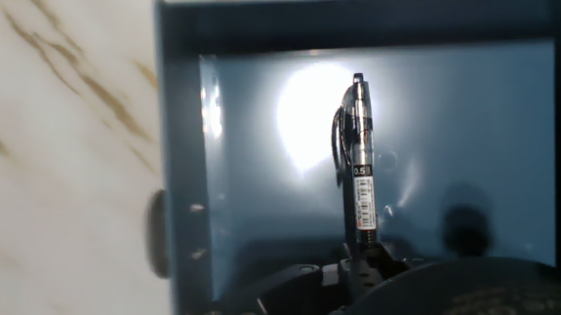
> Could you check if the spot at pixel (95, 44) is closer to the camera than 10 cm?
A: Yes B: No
B
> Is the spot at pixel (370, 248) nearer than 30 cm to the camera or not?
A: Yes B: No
A
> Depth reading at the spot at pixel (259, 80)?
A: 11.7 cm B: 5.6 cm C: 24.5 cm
C
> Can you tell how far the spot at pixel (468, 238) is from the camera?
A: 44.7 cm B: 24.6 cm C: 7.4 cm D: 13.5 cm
B
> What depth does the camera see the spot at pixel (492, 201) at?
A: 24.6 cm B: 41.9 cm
A
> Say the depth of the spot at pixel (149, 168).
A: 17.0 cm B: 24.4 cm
B
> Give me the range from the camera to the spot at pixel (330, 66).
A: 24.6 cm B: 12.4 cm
A
